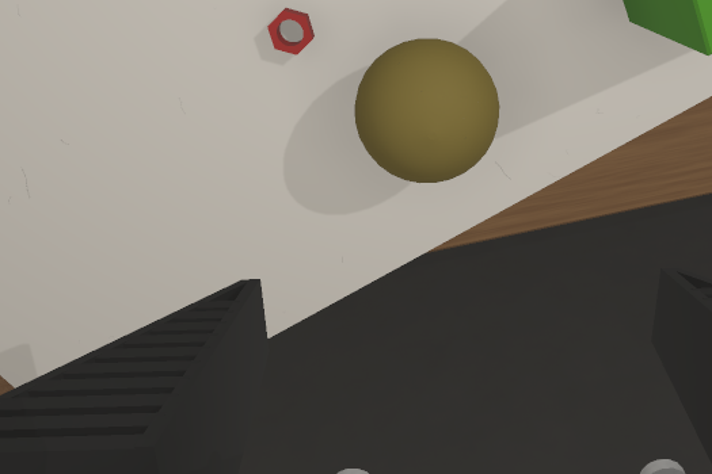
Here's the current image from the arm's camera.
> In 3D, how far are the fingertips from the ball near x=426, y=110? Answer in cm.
Looks like 9.9 cm.
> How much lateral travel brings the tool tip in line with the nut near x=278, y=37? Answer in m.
Roughly 0.062 m to the left.
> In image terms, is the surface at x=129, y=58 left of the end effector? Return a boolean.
true
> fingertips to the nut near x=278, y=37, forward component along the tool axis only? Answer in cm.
14.3 cm forward.
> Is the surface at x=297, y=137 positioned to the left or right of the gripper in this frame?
Left for the surface at x=297, y=137.
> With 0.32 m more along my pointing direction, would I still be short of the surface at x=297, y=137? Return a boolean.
false
